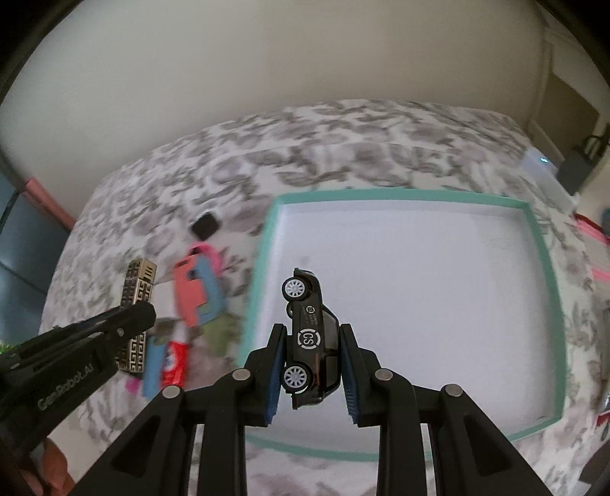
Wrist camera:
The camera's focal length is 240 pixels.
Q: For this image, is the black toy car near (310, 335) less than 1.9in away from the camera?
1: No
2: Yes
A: 1: No
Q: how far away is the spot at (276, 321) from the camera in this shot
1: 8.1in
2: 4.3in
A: 1: 8.1in
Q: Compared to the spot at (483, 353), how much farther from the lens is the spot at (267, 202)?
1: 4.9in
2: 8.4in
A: 1: 4.9in
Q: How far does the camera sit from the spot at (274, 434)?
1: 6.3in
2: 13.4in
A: 1: 6.3in
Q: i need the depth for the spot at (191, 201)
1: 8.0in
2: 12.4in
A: 2: 12.4in
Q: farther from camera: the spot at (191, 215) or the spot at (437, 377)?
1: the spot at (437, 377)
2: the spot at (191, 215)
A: 2: the spot at (191, 215)
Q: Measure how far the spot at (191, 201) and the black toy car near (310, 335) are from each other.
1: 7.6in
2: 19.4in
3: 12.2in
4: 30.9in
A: 3: 12.2in
